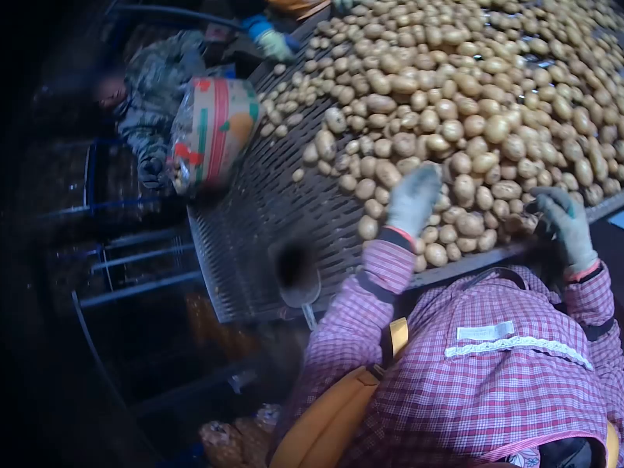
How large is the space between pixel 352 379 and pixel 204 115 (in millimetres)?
827

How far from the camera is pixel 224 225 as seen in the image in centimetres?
114.2

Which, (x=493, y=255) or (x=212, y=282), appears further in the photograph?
(x=212, y=282)

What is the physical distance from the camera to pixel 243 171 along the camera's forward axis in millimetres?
982

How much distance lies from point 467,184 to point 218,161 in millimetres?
779

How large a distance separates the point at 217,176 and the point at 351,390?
2.797 ft

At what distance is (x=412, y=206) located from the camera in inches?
14.37

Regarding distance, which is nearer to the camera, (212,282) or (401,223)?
(401,223)

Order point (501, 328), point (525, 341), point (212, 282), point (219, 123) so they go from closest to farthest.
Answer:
point (525, 341) → point (501, 328) → point (219, 123) → point (212, 282)

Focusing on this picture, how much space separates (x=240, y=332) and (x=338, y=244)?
1.724 meters

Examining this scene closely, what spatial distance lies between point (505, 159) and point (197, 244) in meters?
1.480

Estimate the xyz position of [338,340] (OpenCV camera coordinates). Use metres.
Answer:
(0.034, 0.152, 0.316)

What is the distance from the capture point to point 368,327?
1.156 feet

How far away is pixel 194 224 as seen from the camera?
1347 millimetres

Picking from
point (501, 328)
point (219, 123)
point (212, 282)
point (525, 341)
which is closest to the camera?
point (525, 341)

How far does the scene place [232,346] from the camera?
6.854 feet

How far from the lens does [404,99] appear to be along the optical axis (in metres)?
0.473

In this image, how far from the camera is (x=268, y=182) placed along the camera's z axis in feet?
2.916

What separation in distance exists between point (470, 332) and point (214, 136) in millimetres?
847

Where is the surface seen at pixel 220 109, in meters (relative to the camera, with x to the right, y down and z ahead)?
(-0.324, -0.417, 0.691)

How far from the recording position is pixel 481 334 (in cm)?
19.2

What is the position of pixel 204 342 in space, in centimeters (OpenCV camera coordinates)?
(-116.7, 110.4, 215.4)

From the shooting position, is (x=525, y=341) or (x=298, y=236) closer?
(x=525, y=341)
